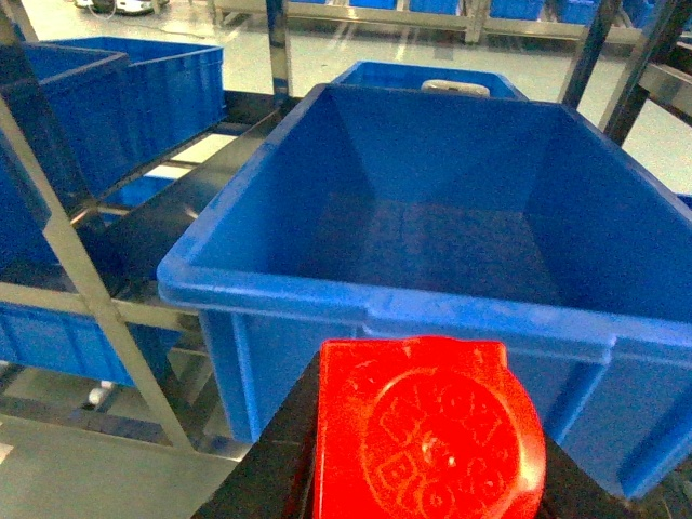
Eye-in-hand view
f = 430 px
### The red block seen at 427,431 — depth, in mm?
roughly 64 mm

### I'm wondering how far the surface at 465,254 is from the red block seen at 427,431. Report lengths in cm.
roughly 54.3 cm

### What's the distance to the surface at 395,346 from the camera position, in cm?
roughly 7.4 cm

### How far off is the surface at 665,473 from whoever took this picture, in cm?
roughly 27.8 cm

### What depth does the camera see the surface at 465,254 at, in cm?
roughly 58.7 cm

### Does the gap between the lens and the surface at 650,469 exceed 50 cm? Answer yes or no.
no

